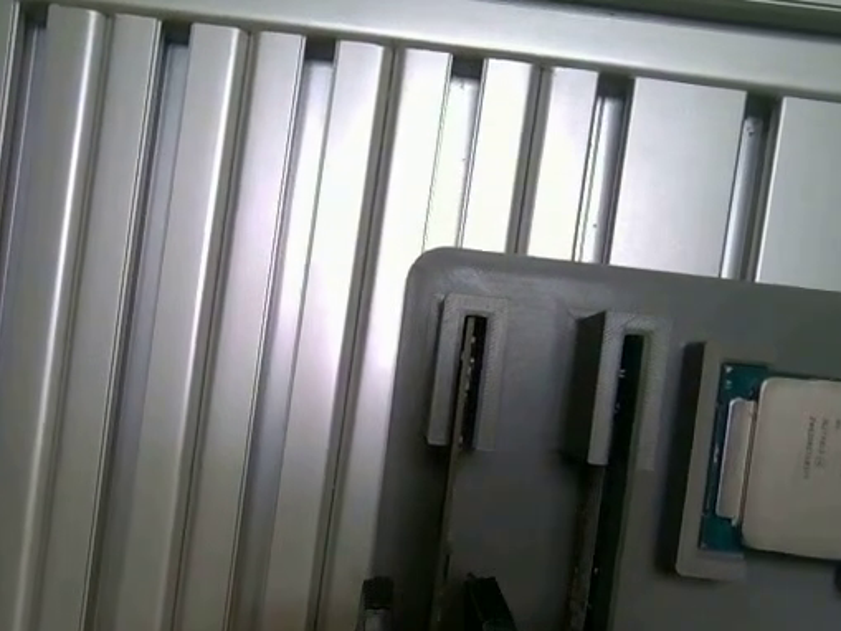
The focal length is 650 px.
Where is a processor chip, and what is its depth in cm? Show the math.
Position in the image: (826, 466)
Endpoints: (818, 558), (838, 382)
Size in the image = sqrt((838 - 818)**2 + (558 - 382)**2) = 177 px
Real size ~ 4.2 cm
Distance = focal length * real size / size in the image = 650 * 4.2 / 177 = 15.4 cm
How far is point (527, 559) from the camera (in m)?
0.169
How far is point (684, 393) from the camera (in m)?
0.163
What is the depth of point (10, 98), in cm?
17.9
